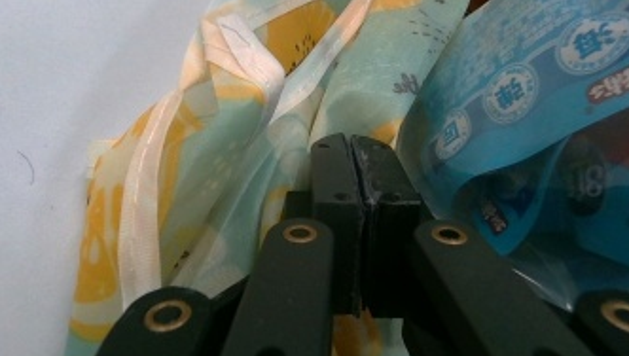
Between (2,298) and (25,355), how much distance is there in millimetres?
11

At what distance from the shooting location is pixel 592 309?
5.3 cm

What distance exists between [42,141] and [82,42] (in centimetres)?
2.7

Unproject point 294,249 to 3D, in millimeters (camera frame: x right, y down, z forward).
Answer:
(-3, 11, 62)

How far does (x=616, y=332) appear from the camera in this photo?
5.0 centimetres

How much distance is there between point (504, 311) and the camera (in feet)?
0.166

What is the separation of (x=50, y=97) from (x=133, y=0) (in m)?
0.036

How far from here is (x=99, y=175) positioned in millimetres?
83

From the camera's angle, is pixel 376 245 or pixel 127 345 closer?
pixel 127 345

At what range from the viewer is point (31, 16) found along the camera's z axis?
0.295 ft

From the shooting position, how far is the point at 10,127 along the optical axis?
0.080 m

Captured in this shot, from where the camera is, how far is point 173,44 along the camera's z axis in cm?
10.6

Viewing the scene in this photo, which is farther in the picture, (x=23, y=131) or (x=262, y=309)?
(x=23, y=131)

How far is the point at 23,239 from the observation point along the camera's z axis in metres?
0.075

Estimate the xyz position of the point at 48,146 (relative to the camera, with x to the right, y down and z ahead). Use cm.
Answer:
(-5.5, -0.6, 8.3)

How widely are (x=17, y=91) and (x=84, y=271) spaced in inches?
1.61

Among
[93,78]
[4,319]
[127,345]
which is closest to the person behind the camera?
[127,345]

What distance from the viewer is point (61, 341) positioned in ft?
0.239

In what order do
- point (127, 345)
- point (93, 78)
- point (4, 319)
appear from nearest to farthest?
point (127, 345) → point (4, 319) → point (93, 78)

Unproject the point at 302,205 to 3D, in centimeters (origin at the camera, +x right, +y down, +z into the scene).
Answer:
(-0.2, 0.5, 8.2)

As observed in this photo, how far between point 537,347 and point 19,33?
11.1 cm
